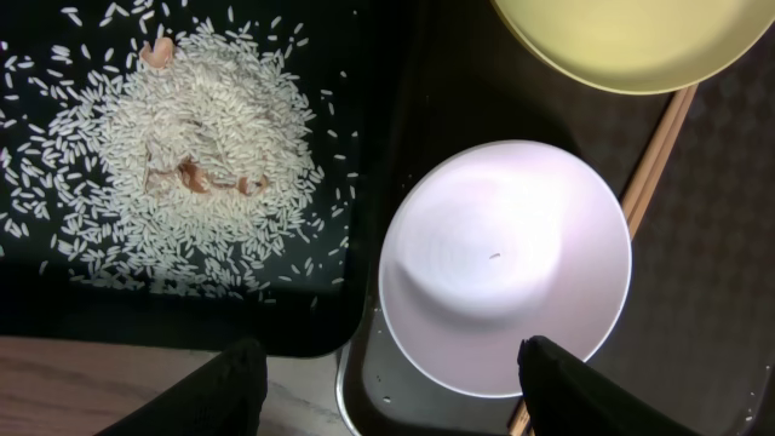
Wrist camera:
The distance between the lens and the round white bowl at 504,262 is 22.3 cm.
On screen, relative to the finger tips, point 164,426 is lower.
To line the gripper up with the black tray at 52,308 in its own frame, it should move 15.9 cm left and 4.7 cm down.
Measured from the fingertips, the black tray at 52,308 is 18.2 cm away.
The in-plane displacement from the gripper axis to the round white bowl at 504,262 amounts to 6.5 cm right and 4.8 cm down.
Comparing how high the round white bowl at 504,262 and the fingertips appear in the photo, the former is higher.
